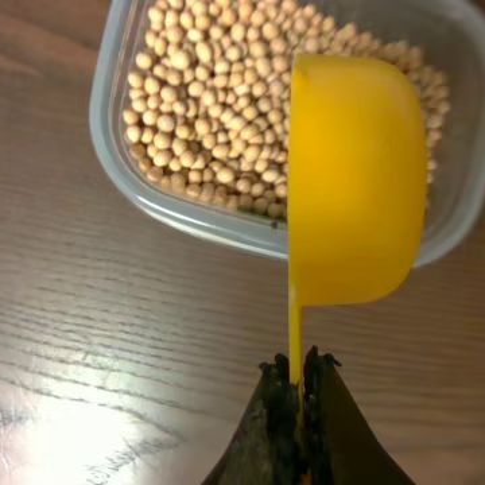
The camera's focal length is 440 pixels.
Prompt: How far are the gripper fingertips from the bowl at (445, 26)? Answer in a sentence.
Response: From the fingertips, the distance to the bowl comes to 16.7cm.

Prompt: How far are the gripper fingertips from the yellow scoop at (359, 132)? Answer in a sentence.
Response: From the fingertips, the distance to the yellow scoop comes to 6.0cm.

